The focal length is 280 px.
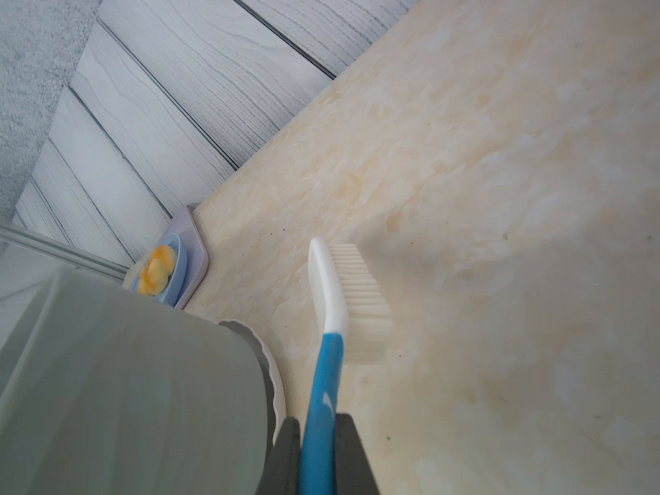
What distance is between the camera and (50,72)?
0.41m

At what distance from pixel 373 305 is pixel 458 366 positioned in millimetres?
80

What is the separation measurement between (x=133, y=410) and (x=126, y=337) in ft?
0.12

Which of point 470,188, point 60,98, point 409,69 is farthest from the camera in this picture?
point 60,98

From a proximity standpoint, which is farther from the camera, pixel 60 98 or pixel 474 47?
pixel 60 98

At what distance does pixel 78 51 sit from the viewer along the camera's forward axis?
391mm

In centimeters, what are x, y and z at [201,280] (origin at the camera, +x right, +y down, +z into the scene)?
(-19.0, 4.6, 39.6)

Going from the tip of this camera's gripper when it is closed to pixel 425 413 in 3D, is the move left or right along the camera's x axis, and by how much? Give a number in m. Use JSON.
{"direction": "right", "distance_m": 0.061}

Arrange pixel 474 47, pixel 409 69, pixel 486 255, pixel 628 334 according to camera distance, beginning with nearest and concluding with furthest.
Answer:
pixel 628 334 < pixel 486 255 < pixel 474 47 < pixel 409 69

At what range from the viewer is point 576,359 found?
137 mm

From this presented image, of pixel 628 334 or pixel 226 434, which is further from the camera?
pixel 226 434

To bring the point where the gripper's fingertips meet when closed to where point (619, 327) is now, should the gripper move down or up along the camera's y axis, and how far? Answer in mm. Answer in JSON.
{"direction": "up", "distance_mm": 21}

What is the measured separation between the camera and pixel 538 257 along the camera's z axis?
0.16 m

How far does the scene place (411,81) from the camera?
0.29m

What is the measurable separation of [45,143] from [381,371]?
2.210ft

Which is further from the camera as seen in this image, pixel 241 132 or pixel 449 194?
pixel 241 132

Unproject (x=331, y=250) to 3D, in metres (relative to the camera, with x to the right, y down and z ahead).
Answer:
(0.000, 0.002, 0.149)

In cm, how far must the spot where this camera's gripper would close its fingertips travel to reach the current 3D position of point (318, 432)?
2.2

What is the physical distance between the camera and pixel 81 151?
0.49m

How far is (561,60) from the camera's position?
207 mm

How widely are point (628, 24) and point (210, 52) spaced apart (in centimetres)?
42.3

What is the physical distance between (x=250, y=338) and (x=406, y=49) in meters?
0.33

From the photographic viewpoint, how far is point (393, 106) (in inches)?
11.54

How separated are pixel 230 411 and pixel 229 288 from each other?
191 mm

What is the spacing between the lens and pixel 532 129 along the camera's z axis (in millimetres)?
197

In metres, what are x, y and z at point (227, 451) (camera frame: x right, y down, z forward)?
(-0.061, 0.112, 0.154)

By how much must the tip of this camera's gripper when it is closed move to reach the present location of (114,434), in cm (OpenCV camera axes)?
(-9.2, 2.4, 2.3)
